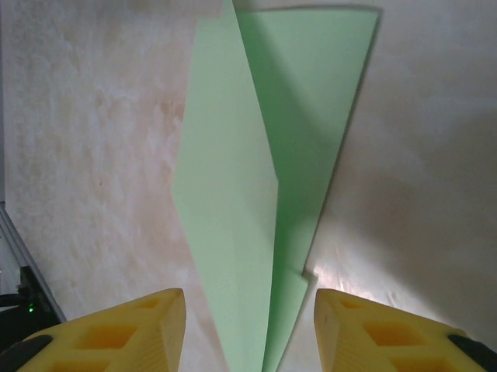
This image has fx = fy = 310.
The Euclidean distance from the gripper fingertips to the green paper seen at (225,187) is 7.3 centimetres.
